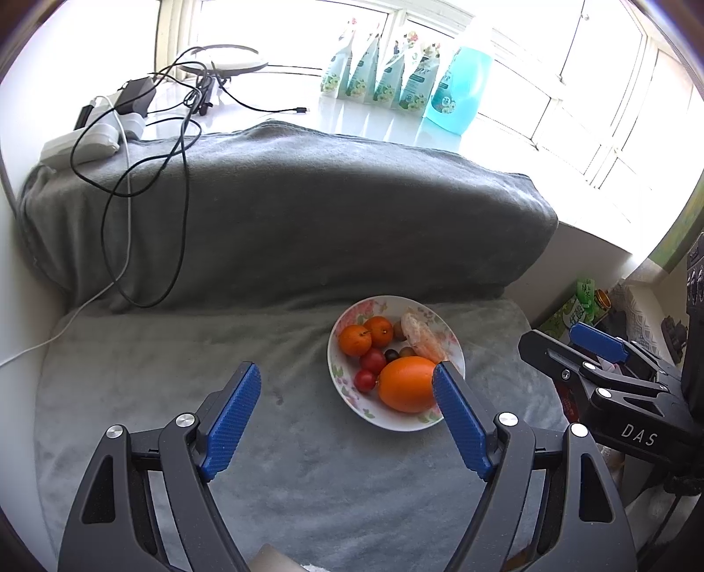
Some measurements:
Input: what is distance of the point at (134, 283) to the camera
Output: 296 millimeters, roughly.
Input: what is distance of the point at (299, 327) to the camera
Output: 343 millimeters, roughly.
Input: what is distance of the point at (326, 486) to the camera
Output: 232 millimeters, roughly.
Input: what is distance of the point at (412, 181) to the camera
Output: 269 millimeters, roughly.
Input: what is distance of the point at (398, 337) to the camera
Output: 346 millimeters, roughly.
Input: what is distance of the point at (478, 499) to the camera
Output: 234 millimeters, roughly.
